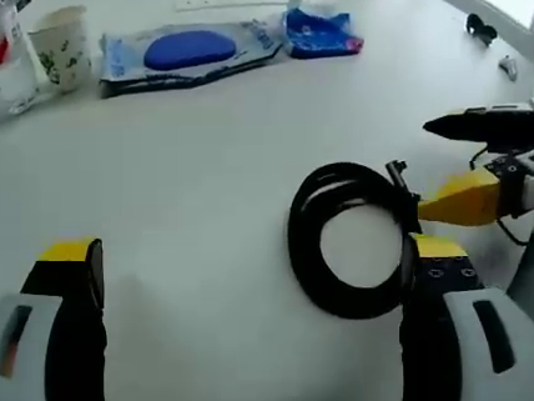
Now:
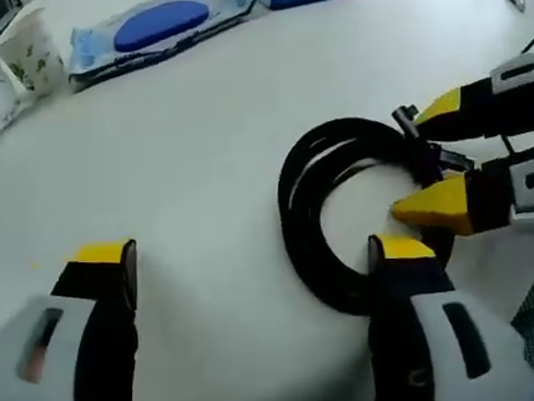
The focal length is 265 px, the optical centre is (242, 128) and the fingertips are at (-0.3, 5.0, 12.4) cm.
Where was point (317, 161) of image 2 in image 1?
[322, 192]
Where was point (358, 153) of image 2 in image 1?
[356, 192]
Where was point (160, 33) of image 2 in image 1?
[189, 59]
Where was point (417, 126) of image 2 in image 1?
[403, 179]
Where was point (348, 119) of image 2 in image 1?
[350, 163]
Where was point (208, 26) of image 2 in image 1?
[236, 64]
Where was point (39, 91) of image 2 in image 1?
[63, 86]
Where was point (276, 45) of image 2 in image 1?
[292, 92]
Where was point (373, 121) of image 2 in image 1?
[370, 169]
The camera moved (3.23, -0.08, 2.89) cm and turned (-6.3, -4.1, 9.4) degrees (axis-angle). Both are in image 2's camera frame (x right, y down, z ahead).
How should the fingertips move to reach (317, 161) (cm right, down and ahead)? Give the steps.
Same point in image 1: (322, 192)
Lens distortion: too large to triangulate
Depth ~ 14.2 cm
Right of the camera ~ 4.2 cm
Down from the camera ~ 1.8 cm
From the fingertips = (right, down, depth) - fingertips = (4.2, 1.8, 14.2) - (-0.3, 5.0, 12.4) = (4.5, -3.2, 1.8) cm
Between the fingers? no
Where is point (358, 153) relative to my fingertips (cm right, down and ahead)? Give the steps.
Same point in image 1: (356, 192)
Lens distortion: too large to triangulate
Depth ~ 14.4 cm
Right of the camera ~ 6.8 cm
Down from the camera ~ 1.4 cm
From the fingertips = (right, down, depth) - fingertips = (6.8, 1.4, 14.4) - (-0.3, 5.0, 12.4) = (7.1, -3.6, 2.0) cm
Between the fingers? no
